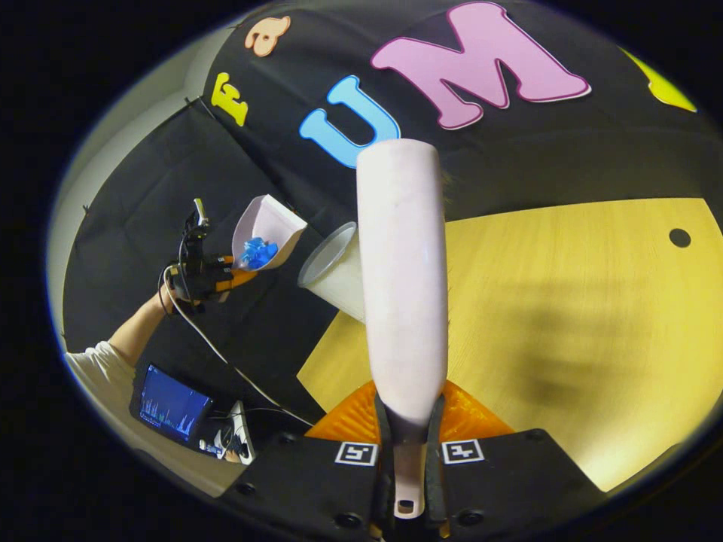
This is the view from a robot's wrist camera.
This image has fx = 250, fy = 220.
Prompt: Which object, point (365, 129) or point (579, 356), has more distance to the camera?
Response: point (365, 129)

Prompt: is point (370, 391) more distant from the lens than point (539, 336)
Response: no

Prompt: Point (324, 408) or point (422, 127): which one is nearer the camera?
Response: point (422, 127)

